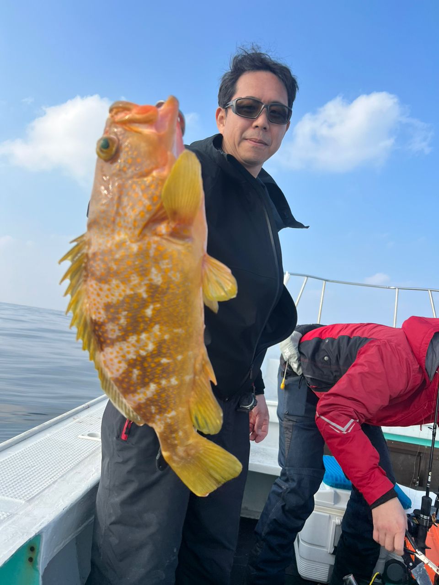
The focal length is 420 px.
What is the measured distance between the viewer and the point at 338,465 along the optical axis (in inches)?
157

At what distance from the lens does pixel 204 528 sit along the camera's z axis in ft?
7.04

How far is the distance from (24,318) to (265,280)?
71.4ft

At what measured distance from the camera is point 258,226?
7.02 feet

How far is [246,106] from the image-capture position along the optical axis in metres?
2.14

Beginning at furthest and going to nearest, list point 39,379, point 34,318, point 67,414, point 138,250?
point 34,318 → point 39,379 → point 67,414 → point 138,250

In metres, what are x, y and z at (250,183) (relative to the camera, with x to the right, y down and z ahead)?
(0.16, -0.55, 2.16)

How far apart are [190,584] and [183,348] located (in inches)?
63.4

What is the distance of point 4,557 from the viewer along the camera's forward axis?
5.62 ft

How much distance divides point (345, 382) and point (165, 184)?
6.64 feet

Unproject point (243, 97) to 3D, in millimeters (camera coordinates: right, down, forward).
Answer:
(120, -995, 2160)

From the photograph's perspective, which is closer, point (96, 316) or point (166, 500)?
point (96, 316)

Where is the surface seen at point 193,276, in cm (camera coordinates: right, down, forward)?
(-8, -5, 124)

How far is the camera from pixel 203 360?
4.32 feet

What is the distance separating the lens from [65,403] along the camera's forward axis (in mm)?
8062

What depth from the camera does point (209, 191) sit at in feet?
6.38

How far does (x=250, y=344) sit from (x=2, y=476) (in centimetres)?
170

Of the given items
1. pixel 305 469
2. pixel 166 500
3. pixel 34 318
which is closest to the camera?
pixel 166 500

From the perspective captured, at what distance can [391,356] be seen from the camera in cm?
277

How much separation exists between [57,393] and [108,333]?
8.21 meters

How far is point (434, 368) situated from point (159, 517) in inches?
76.8

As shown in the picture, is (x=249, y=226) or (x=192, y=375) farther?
(x=249, y=226)

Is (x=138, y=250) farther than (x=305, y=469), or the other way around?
(x=305, y=469)
